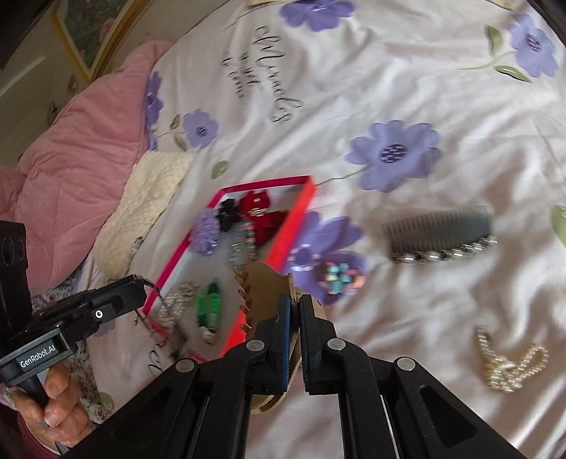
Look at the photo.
So is the spot at pixel column 435, row 78 further from the camera than 0.1 meters, would you say?
Answer: Yes.
Tell me how far into the scene the spot at pixel column 253, row 355 sits, measured from the camera. Answer in m.
Answer: 0.071
Based on this photo, what's the distance between the spot at pixel column 200, row 124 and the spot at pixel column 173, row 211 in m?
Answer: 0.283
distance from camera to the spot at pixel column 461, row 116 in m?
Answer: 0.263
By what amount is the spot at pixel column 173, row 211 deeper than the spot at pixel column 399, row 272 in m?
Answer: 0.319
What's the distance from my viewpoint to the spot at pixel column 200, row 124 in m?
Answer: 0.607
What is the direct line distance between the spot at pixel column 399, row 272 and the spot at pixel column 435, row 78 in m?
Answer: 0.384
What's the camera's distance to the spot at pixel column 242, row 140 in m?
Answer: 0.539
